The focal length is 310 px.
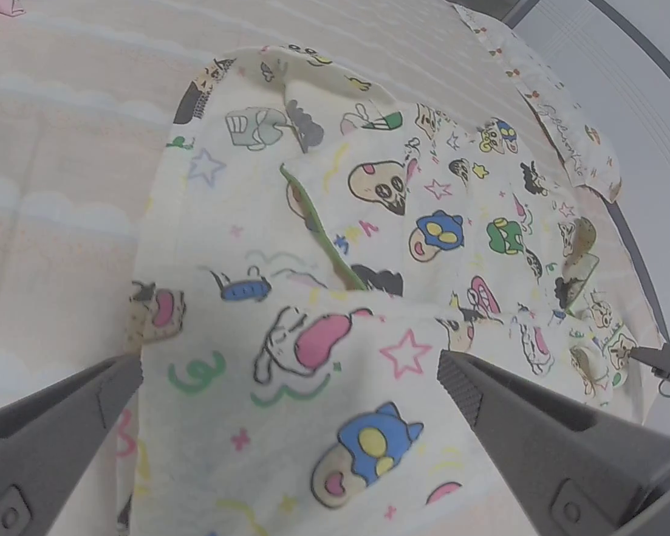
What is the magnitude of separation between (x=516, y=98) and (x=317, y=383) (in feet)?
2.801

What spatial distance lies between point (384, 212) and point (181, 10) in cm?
25.6

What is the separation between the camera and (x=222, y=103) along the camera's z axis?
0.181 m

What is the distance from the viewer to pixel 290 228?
0.573ft

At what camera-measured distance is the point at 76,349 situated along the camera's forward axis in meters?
0.103

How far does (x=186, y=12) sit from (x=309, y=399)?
12.34 inches

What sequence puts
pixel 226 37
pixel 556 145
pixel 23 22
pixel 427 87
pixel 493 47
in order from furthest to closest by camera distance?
pixel 493 47 → pixel 556 145 → pixel 427 87 → pixel 226 37 → pixel 23 22

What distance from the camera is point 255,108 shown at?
0.194 meters

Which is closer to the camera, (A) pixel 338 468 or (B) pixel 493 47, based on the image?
(A) pixel 338 468

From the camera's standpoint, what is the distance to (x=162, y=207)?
14.3 cm

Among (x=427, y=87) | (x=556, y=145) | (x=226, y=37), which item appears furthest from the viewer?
(x=556, y=145)

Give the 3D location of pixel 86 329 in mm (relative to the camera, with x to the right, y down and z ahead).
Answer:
(-101, 30, 108)

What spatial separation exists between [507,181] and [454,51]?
17.10 inches

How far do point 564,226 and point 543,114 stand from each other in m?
0.490

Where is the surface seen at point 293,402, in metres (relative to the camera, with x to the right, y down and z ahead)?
(-0.016, 0.054, 0.124)

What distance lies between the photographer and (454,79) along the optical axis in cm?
47.2

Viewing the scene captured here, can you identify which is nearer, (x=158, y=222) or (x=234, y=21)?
(x=158, y=222)

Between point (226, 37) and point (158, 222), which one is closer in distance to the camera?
point (158, 222)

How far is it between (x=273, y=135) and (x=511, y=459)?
0.661ft

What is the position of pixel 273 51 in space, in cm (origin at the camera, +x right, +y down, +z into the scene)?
(-4.1, -15.3, 18.7)

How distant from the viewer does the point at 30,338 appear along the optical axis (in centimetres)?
9.3

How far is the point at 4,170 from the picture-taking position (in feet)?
0.323

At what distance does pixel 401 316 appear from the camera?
0.563ft
